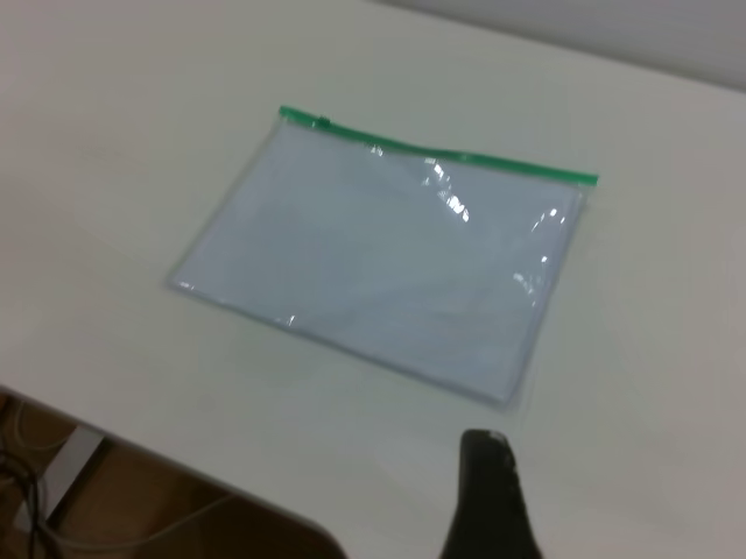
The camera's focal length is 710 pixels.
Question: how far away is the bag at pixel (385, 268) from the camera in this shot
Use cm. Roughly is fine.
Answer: Depth: 62 centimeters.

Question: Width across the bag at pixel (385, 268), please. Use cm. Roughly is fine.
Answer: About 31 centimeters.

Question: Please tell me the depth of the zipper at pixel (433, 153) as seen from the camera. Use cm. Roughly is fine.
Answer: About 69 centimeters.

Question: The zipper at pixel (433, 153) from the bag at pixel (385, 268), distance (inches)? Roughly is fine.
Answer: Best guess: 6 inches.

